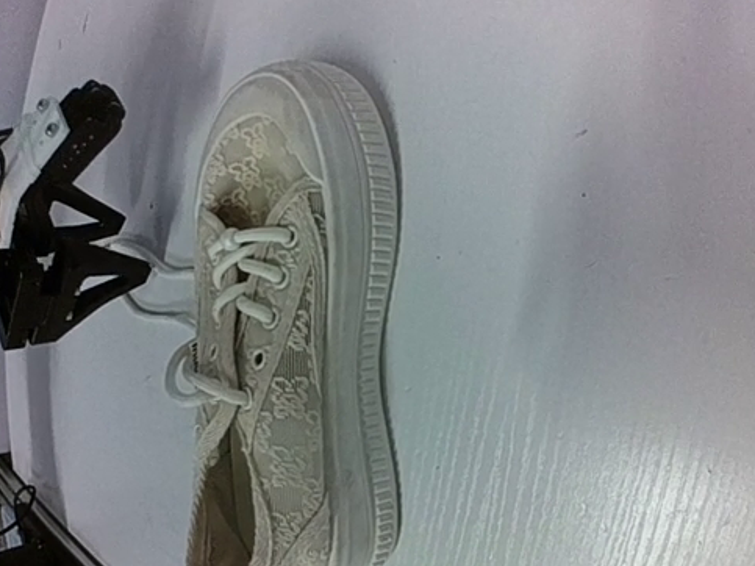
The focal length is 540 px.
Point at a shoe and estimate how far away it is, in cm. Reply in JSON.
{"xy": [294, 512], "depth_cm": 19.5}
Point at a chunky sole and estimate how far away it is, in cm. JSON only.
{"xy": [347, 127], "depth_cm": 20.5}
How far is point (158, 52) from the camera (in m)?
0.325
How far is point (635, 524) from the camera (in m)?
0.188
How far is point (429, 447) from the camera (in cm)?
23.5
